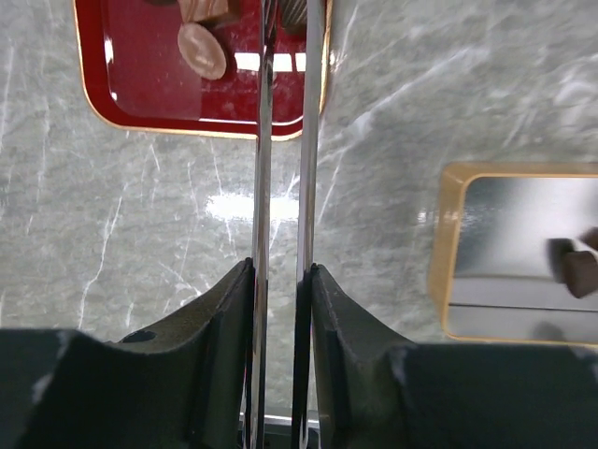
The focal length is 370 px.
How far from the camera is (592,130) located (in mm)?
244

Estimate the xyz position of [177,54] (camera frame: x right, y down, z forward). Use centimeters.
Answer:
(-8.4, -12.1, 25.5)

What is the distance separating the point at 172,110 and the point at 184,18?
6.3cm

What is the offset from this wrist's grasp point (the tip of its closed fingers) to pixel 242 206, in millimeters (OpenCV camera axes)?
(-38, -34, 139)

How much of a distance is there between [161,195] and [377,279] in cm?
18.6

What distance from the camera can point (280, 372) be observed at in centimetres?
33.7

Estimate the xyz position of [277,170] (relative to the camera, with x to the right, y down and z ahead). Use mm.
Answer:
(-15, -42, 276)

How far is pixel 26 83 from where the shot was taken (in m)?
0.276

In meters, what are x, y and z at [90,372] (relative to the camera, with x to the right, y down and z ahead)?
(-0.021, 0.015, 0.037)

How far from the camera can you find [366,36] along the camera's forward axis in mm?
241

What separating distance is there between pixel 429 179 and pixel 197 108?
0.176 metres

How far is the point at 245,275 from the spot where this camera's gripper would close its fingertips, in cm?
2.8

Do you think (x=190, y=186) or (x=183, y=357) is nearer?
(x=183, y=357)

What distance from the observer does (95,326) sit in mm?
344

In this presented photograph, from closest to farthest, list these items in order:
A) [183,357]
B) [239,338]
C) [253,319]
[183,357] < [239,338] < [253,319]

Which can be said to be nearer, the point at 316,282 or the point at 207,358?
the point at 207,358

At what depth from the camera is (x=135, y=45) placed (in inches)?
10.06

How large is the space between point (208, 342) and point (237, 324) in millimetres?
30

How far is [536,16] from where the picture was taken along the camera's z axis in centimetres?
22.7

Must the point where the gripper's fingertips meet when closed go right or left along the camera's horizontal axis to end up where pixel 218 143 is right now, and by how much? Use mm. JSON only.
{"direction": "left", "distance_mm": 54}

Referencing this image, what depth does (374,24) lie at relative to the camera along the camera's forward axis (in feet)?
0.782

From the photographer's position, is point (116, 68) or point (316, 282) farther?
point (116, 68)

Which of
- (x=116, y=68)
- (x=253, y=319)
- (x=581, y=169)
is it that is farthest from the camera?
(x=116, y=68)

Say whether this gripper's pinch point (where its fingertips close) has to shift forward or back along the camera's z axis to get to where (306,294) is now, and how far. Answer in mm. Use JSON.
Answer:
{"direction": "back", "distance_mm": 22}

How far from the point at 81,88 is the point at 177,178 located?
9.6 centimetres

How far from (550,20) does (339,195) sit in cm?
17.2

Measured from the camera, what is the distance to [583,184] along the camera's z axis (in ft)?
0.829
